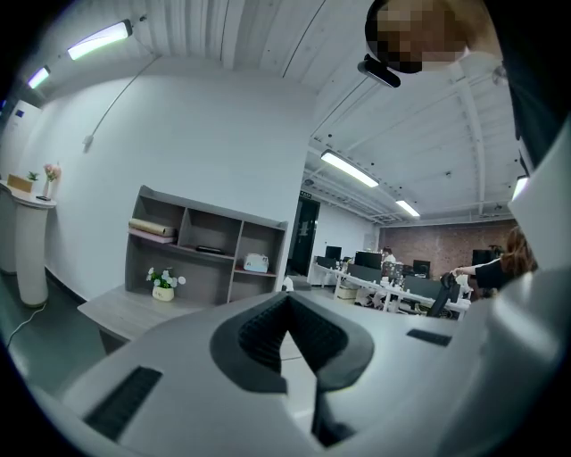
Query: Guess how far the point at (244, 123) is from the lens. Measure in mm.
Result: 825 millimetres or so.
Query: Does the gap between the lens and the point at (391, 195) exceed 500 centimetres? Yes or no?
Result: no
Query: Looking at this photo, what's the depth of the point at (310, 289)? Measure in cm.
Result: 365.8 centimetres.
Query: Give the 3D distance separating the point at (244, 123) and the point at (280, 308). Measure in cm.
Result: Straight line: 115.5 centimetres.
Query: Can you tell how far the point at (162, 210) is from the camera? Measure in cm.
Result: I'd estimate 61.9 centimetres.
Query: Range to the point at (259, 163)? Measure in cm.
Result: Estimated at 86.3 centimetres.
